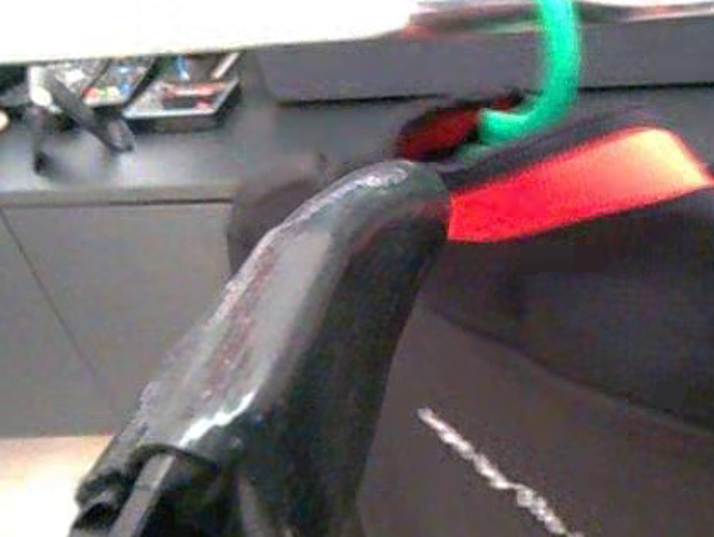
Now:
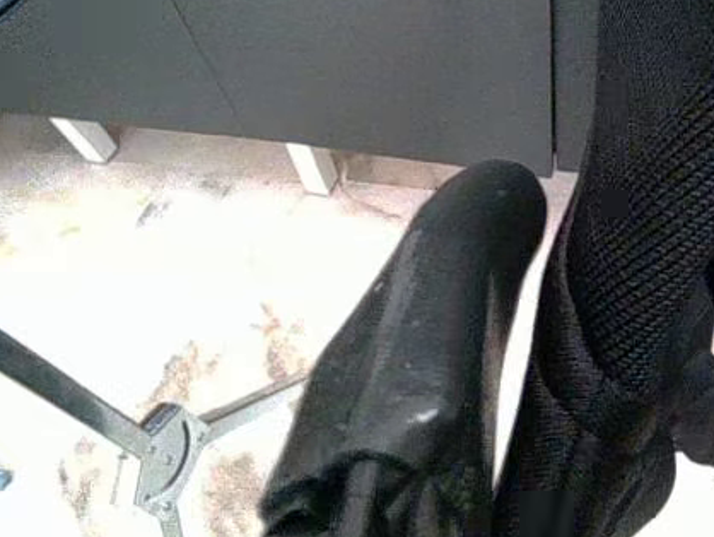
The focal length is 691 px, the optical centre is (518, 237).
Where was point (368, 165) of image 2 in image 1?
hidden
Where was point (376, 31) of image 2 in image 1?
hidden
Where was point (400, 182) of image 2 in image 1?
hidden
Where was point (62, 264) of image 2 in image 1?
out of view
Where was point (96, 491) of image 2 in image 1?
out of view
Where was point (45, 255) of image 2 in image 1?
out of view
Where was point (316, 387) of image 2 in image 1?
on the gripper
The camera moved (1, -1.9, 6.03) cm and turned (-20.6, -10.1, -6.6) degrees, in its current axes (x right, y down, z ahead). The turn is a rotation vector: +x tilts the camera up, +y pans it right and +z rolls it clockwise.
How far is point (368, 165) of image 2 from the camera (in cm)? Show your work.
Same point in image 1: hidden, so can't triangulate
Estimated depth ≈ 110.6 cm
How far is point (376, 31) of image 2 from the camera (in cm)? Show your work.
Same point in image 1: hidden, so can't triangulate
Estimated depth ≈ 62.5 cm
